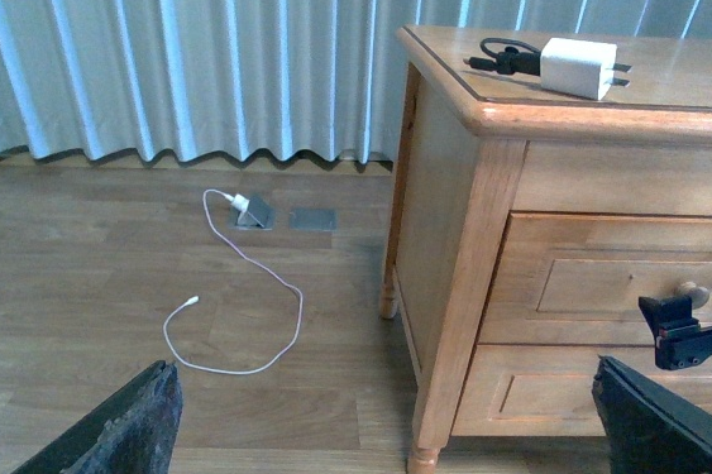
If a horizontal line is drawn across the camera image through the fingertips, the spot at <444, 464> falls below it.
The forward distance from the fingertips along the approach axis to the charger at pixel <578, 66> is 31.8 centimetres.
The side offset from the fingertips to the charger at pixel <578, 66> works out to 17.4 centimetres to the right.
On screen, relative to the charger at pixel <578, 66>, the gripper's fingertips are lower.
